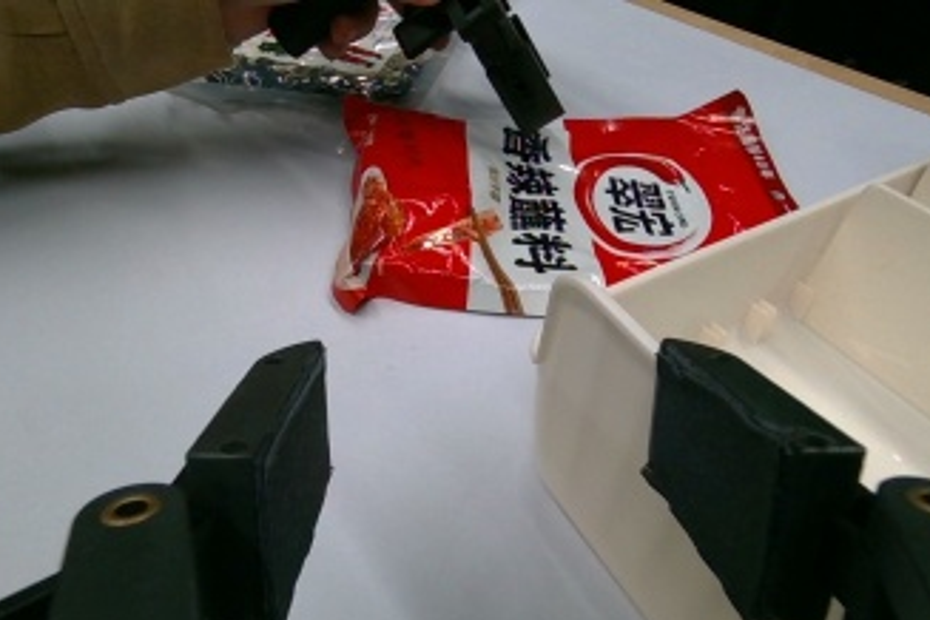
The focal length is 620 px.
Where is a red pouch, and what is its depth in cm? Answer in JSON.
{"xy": [499, 209], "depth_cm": 28.3}
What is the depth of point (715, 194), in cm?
30.2
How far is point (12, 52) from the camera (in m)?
0.274
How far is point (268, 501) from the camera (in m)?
0.071
